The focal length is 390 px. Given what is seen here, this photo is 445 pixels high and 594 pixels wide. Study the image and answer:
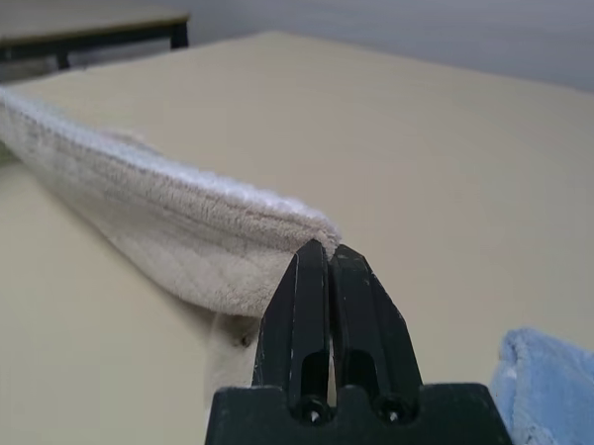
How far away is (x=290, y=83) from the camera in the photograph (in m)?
0.801

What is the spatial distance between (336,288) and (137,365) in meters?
0.193

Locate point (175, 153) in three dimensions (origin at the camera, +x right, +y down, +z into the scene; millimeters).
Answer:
(-158, -90, 502)

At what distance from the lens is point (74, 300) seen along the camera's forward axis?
10.66 inches

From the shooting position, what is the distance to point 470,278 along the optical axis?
335 millimetres

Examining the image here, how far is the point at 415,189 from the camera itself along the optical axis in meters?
0.458

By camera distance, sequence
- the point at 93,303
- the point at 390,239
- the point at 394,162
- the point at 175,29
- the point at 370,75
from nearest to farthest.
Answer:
1. the point at 93,303
2. the point at 390,239
3. the point at 394,162
4. the point at 370,75
5. the point at 175,29

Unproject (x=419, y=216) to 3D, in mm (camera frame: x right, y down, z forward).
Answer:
(128, -7, 411)

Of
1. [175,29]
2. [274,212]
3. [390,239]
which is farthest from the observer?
[175,29]

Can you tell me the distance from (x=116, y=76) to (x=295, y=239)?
0.795m

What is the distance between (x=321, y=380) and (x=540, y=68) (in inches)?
49.81

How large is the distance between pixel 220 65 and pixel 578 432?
896 mm

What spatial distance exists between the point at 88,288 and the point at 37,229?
10.6 cm

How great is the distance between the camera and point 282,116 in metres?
0.636

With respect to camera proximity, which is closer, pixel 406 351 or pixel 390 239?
pixel 406 351

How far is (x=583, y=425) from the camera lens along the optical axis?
0.191 metres

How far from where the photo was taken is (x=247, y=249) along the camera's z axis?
167 millimetres

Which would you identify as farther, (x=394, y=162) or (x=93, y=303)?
(x=394, y=162)

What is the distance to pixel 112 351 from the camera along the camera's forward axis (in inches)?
9.57

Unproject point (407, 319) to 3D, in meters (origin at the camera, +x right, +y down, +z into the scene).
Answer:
(0.082, 0.073, 0.292)

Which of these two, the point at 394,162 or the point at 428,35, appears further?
the point at 428,35

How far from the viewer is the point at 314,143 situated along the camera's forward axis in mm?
550

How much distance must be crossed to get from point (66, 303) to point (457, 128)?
0.601m
